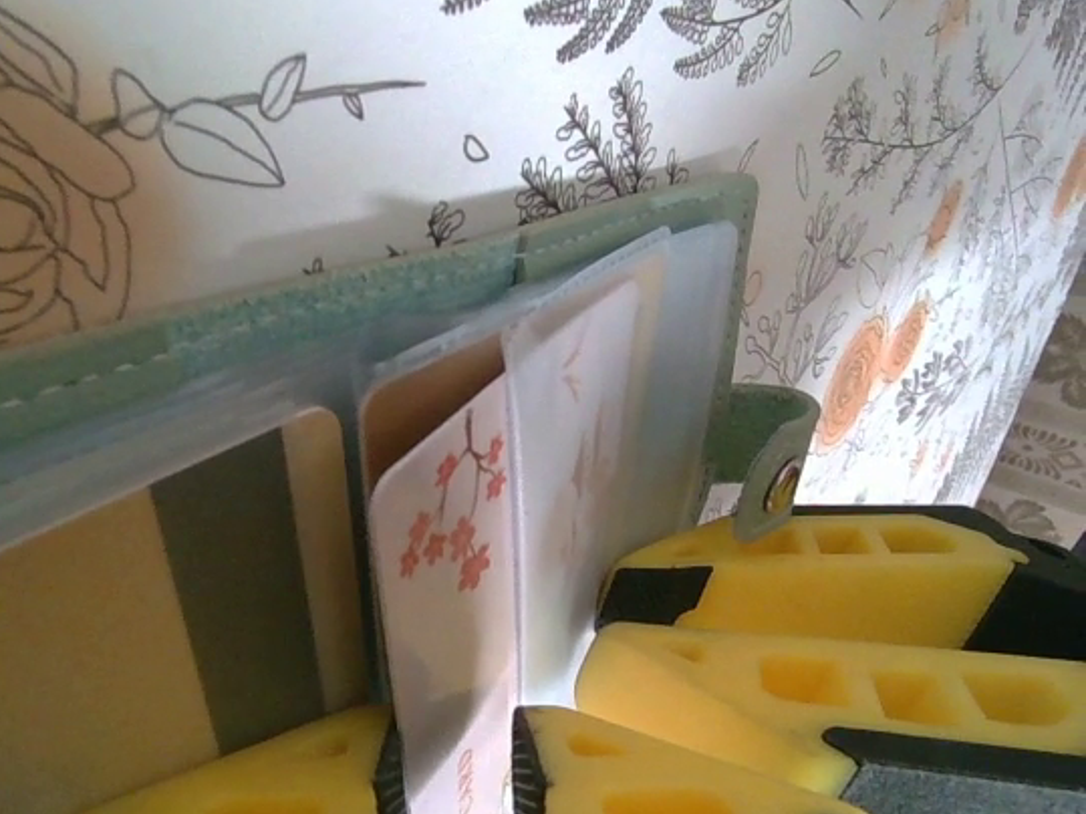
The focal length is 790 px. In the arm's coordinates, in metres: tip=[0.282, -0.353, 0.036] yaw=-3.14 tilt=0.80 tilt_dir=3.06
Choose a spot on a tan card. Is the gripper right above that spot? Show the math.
Tan card: at (422, 401)
Where the gripper would land: (449, 729)
Error right in the image ~ -0.001 m
Error up in the image ~ 0.043 m
Image right, in the arm's axes = (cos(yaw), sin(yaw)) = (cos(-3.14), sin(-3.14)) = (-1.000, -0.002)
Image up, in the arm's axes = (-sin(yaw), cos(yaw)) = (0.002, -1.000)
Move = error right * image right + error up * image up = -0.001 * (-1.000, -0.002) + 0.043 * (0.002, -1.000) = (0.001, -0.043) m
Target = tip + move = (0.282, -0.353) + (0.001, -0.043) = (0.283, -0.396) m
Distance to move = sqrt(0.001**2 + (-0.043)**2) = 0.043 m
Lined up (within 0.02 m)? 0.043 >= 0.02, so no
